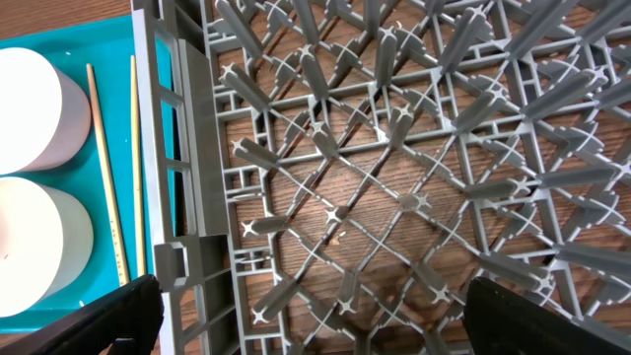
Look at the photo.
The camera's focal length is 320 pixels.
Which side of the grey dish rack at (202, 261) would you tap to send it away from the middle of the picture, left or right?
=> right
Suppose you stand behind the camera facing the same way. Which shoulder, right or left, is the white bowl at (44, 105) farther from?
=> right
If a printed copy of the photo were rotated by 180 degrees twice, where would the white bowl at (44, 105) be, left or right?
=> left
